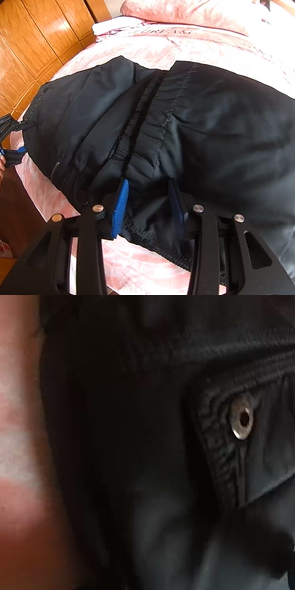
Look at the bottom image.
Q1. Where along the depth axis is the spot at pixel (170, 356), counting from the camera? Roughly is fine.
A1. ~9cm

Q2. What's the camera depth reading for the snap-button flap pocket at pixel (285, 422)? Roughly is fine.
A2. ~11cm

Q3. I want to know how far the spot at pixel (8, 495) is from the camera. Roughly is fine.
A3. ~9cm

